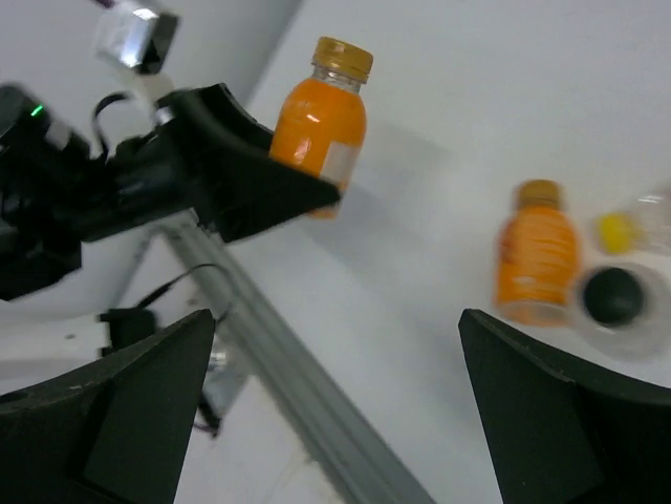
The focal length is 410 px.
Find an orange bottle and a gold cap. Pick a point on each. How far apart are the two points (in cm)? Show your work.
Orange bottle: pixel (320, 131), depth ≈ 27.7 cm
Gold cap: pixel (337, 55), depth ≈ 27.5 cm
Offset across the image ≈ 5.2 cm
Depth offset = 27.7 − 27.5 = 0.2 cm
Straight-line distance = √(offset across the image² + depth offset²) = √(5.2² + 0.2²) = 5.2 cm
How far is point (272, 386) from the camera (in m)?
0.534
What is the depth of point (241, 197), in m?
0.273
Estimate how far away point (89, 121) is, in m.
0.696
